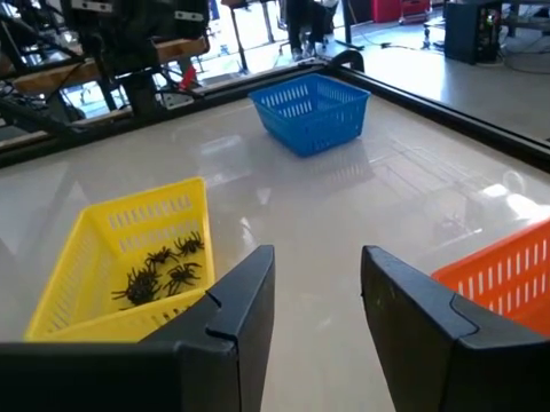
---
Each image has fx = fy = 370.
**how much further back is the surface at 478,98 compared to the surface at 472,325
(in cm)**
It's 234.7 centimeters farther away.

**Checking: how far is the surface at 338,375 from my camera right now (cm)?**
21.0 centimeters or so.

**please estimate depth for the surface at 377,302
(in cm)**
9.1 centimeters, roughly.

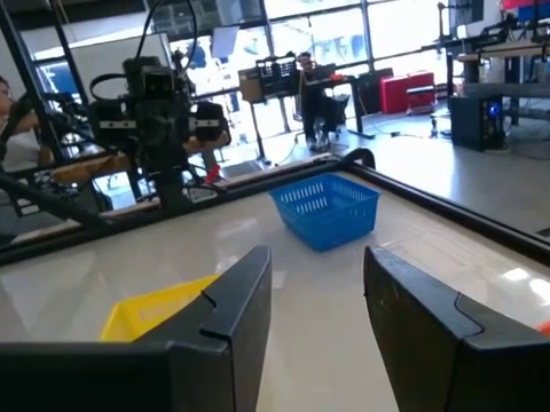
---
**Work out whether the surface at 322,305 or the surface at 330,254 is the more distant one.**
The surface at 330,254, I'd say.

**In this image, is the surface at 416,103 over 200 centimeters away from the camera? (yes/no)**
Yes

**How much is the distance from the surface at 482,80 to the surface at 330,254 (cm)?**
It's about 362.0 centimeters.

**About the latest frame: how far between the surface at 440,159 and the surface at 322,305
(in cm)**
I'd say 315.8 centimeters.

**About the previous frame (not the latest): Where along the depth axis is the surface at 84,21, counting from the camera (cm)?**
It's about 48.8 centimeters away.

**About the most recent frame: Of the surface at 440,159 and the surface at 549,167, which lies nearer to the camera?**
Should be the surface at 549,167.

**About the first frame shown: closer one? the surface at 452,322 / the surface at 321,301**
The surface at 452,322 is closer to the camera.

